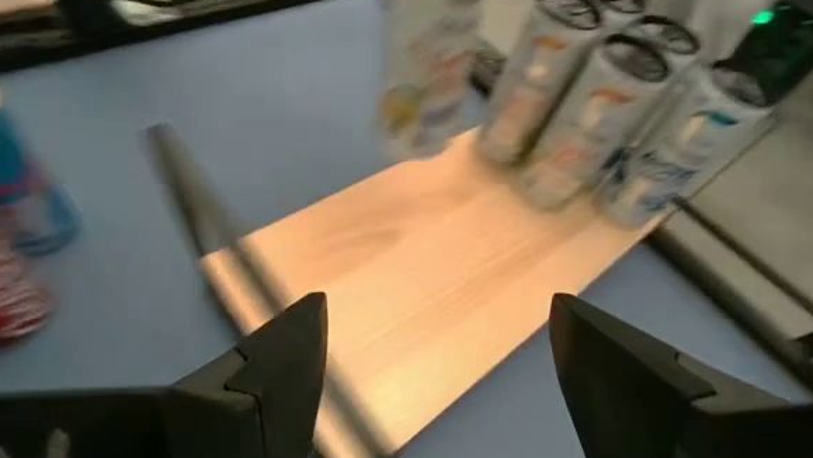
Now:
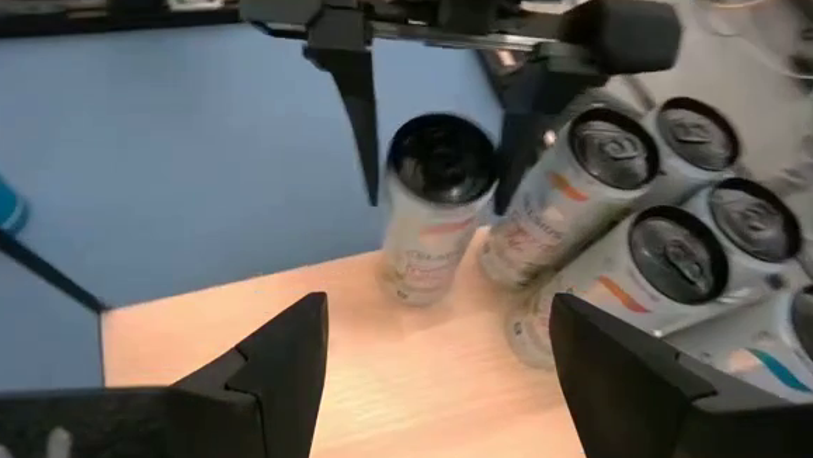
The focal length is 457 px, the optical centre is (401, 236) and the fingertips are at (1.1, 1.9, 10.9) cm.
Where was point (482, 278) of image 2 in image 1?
[485, 162]
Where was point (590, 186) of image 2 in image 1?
[566, 32]
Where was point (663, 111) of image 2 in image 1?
out of view
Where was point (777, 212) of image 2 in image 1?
[680, 30]
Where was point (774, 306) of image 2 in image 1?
[701, 80]
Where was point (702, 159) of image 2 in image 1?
[624, 8]
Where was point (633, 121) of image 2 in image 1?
out of view
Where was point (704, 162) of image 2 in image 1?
[625, 8]
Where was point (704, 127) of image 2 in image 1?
out of view
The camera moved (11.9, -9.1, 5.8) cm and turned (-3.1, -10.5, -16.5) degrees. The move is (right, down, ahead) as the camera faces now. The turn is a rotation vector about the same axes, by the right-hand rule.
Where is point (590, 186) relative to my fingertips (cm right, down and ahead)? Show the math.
In image 1: (566, 32)
Lens distortion: small
Corrected for the turn = (566, 32) rotated by (3.1, 10.5, 16.5) degrees = (738, 55)
Parallax in x = 738 − 590 = 148 px
Pixels from centre = 738 − 401 = 337 px
Depth = (focal length × move right − pixels from centre × move ahead) ÷ parallax = (457 × 11.9 − 337 × 5.8) ÷ 148 = (5438.3 − 1954.6) ÷ 148 = 3483.7 ÷ 148 = 23.5 cm
Right of the camera = (x − centre x) × depth ÷ focal length = (590 − 401) × 23.5 ÷ 457 = 9.7 cm
Down from the camera = (y − centre y) × depth ÷ focal length = (186 − 236) × 23.5 ÷ 457 = -2.6 cm
From the fingertips = (right, down, depth) − fingertips = (9.7, -2.6, 23.5) − (1.1, 1.9, 10.9) = (8.6, -4.5, 12.6) cm
Would closing now pinch that exact spot? no
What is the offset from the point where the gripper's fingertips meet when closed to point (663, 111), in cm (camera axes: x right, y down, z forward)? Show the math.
In image 1: out of view, so can't triangulate
Depth by eye ≈ 26.1 cm
Right of the camera = (x − centre x) × depth ÷ focal length = (663 − 401) × 26.1 ÷ 457 = 15.0 cm
Down from the camera = (y − centre y) × depth ÷ focal length = (111 − 236) × 26.1 ÷ 457 = -7.1 cm
From the fingertips = (right, down, depth) − fingertips = (15.0, -7.1, 26.1) − (1.1, 1.9, 10.9) = (13.9, -9.0, 15.2) cm
Would closing now pinch that exact spot? no
